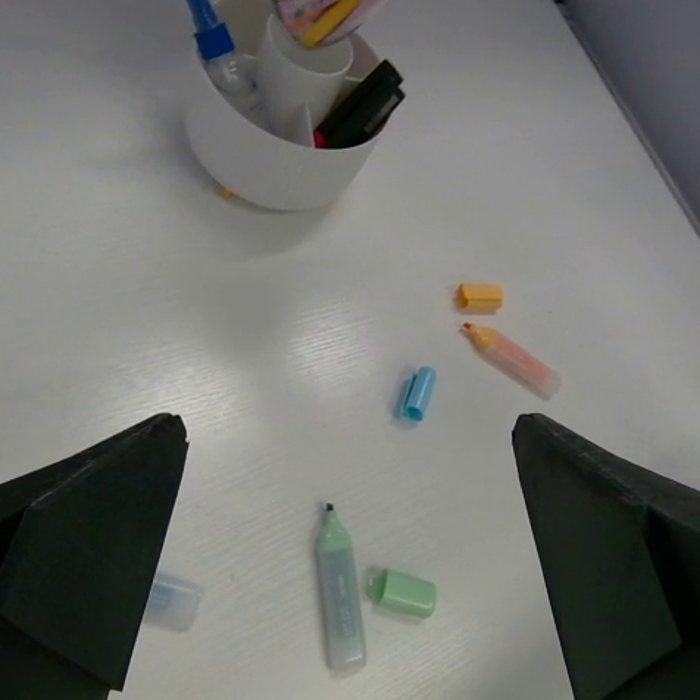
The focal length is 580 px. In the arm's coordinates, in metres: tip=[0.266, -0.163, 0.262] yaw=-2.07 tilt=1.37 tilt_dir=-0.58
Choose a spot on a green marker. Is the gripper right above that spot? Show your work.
Green marker: pixel (334, 544)
Where the gripper would land: (204, 553)
Gap right in the picture: about 0.081 m
Gap up in the picture: about 0.009 m
Picture right, in the arm's axes = (cos(yaw), sin(yaw)) = (cos(-2.07), sin(-2.07)) = (-0.479, -0.878)
Picture up, in the arm's axes = (-sin(yaw), cos(yaw)) = (0.878, -0.479)
Move = gap right * picture right + gap up * picture up = 0.081 * (-0.479, -0.878) + 0.009 * (0.878, -0.479) = (-0.031, -0.075) m
Goal = tip + move = (0.266, -0.163) + (-0.031, -0.075) = (0.235, -0.238) m
Distance to move = sqrt((-0.031)^2 + (-0.075)^2) = 0.081 m
Lined up (within 0.02 m)? 0.081 >= 0.02, so no
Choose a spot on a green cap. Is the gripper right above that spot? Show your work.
Green cap: pixel (397, 591)
Where the gripper would land: (204, 553)
Gap right in the picture: about 0.125 m
Gap up in the picture: about -0.020 m
Picture right, in the arm's axes = (cos(yaw), sin(yaw)) = (cos(-2.07), sin(-2.07)) = (-0.479, -0.878)
Picture up, in the arm's axes = (-sin(yaw), cos(yaw)) = (0.878, -0.479)
Move = gap right * picture right + gap up * picture up = 0.125 * (-0.479, -0.878) + (-0.020) * (0.878, -0.479) = (-0.077, -0.100) m
Goal = tip + move = (0.266, -0.163) + (-0.077, -0.100) = (0.189, -0.263) m
Distance to move = sqrt((-0.077)^2 + (-0.100)^2) = 0.126 m
Lined up (within 0.02 m)? 0.126 >= 0.02, so no
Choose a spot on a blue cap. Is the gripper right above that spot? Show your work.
Blue cap: pixel (416, 397)
Where the gripper would land: (204, 553)
Gap right in the picture: about 0.140 m
Gap up in the picture: about 0.119 m
Picture right, in the arm's axes = (cos(yaw), sin(yaw)) = (cos(-2.07), sin(-2.07)) = (-0.479, -0.878)
Picture up, in the arm's axes = (-sin(yaw), cos(yaw)) = (0.878, -0.479)
Move = gap right * picture right + gap up * picture up = 0.140 * (-0.479, -0.878) + 0.119 * (0.878, -0.479) = (0.037, -0.180) m
Goal = tip + move = (0.266, -0.163) + (0.037, -0.180) = (0.303, -0.343) m
Distance to move = sqrt(0.037^2 + (-0.180)^2) = 0.184 m
Lined up (within 0.02 m)? 0.184 >= 0.02, so no
